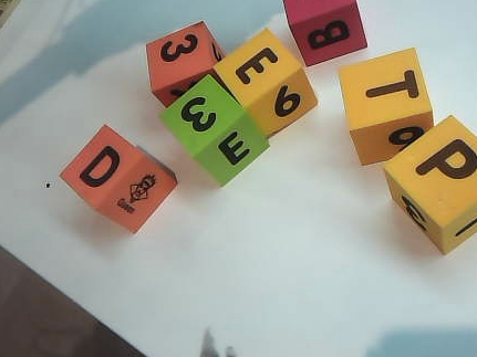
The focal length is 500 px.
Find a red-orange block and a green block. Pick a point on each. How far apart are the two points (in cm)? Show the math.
Red-orange block: pixel (112, 174), depth: about 35.8 cm
Green block: pixel (210, 124), depth: about 35.0 cm
Gap in the image plane: about 7.9 cm
Depth gap = 35.8 - 35.0 = 0.8 cm
Straight-line distance = sqrt(gap in the image plane^2 + depth gap^2) = sqrt(7.9^2 + 0.8^2) = 7.9 cm
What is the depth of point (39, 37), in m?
0.54
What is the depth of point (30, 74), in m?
0.52
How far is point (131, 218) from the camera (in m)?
0.38
